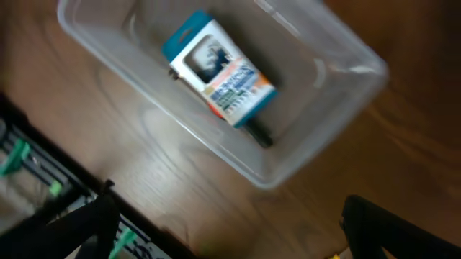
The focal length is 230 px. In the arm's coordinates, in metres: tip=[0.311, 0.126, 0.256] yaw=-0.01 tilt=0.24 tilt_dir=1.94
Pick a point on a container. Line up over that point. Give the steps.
Container: at (325, 72)
Spot straight below the gripper: (244, 120)
Error right in the picture ≈ 0.111 m
Error up in the picture ≈ 0.066 m
Picture right, in the arm's axes = (cos(yaw), sin(yaw)) = (cos(-0.01), sin(-0.01)) = (1.000, -0.010)
Picture up, in the arm's axes = (-sin(yaw), cos(yaw)) = (0.010, 1.000)
Move = error right × picture right + error up × picture up = 0.111 × (1.000, -0.010) + 0.066 × (0.010, 1.000) = (0.112, 0.065) m
Goal = tip + move = (0.311, 0.126) + (0.112, 0.065) = (0.423, 0.191) m
Distance to move = √(0.112² + 0.065²) = 0.129 m
Lined up before moving (within 0.02 m)? 0.129 ≥ 0.02, so no
